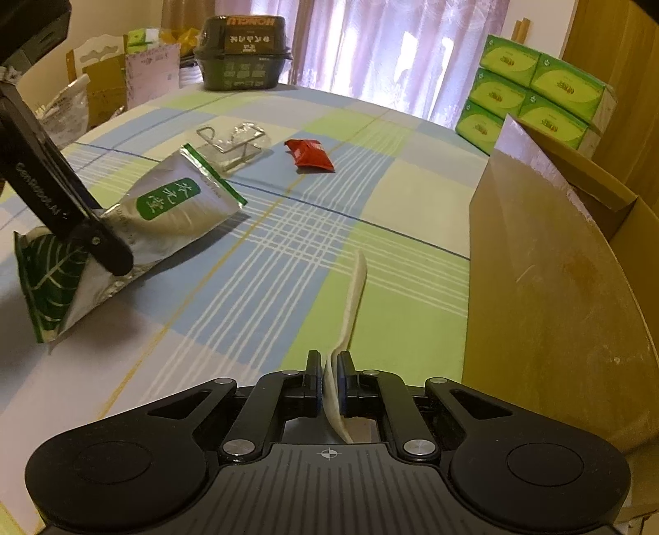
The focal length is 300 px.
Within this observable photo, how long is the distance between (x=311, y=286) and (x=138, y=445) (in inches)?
6.67

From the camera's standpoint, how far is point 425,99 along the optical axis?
1.206 m

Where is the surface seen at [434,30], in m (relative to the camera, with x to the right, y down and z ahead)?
(0.465, -1.117, 0.947)

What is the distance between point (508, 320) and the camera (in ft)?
0.464

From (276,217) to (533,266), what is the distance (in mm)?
205

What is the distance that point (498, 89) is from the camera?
0.423m

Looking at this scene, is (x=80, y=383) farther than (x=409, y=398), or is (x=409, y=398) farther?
(x=80, y=383)

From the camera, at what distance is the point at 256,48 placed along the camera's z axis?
46.4 centimetres

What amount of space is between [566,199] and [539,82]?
45.7 centimetres

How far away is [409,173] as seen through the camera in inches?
14.43

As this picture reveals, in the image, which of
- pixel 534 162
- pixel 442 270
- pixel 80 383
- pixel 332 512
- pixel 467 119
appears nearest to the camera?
pixel 332 512

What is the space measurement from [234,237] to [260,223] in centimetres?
2.8

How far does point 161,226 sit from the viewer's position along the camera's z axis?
187 millimetres

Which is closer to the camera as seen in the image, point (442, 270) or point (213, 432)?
point (213, 432)

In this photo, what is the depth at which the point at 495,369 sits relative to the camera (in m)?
0.135

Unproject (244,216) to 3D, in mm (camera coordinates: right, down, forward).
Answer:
(-73, -60, 256)

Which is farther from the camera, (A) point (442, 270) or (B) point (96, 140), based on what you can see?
(B) point (96, 140)

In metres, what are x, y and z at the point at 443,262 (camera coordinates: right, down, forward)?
(0.101, -0.020, 0.256)

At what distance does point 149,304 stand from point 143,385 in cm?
5.9

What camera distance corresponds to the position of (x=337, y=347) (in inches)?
7.09

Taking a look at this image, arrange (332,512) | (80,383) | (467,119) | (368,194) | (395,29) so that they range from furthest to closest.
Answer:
(395,29)
(467,119)
(368,194)
(80,383)
(332,512)

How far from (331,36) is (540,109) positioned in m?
1.187

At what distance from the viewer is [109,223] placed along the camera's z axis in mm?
154
